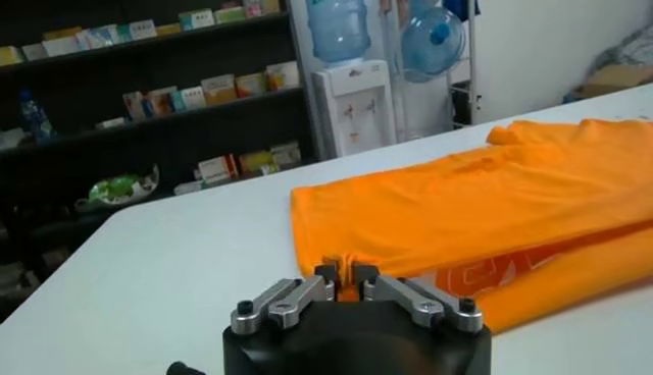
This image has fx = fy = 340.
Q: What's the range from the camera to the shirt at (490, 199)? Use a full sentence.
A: The shirt at (490, 199) is at a depth of 37.5 cm.
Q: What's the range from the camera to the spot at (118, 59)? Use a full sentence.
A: The spot at (118, 59) is at a depth of 156.1 cm.
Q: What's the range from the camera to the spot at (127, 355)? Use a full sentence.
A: The spot at (127, 355) is at a depth of 26.7 cm.
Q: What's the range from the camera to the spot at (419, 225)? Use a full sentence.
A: The spot at (419, 225) is at a depth of 35.4 cm.
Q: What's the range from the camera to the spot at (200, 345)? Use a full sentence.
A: The spot at (200, 345) is at a depth of 26.2 cm.
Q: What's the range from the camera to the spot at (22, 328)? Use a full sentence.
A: The spot at (22, 328) is at a depth of 32.6 cm.
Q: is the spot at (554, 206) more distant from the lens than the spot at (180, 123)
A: Nope.
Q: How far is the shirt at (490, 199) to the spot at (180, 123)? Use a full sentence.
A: Measured in 3D, the distance from the shirt at (490, 199) to the spot at (180, 123) is 164.7 cm.
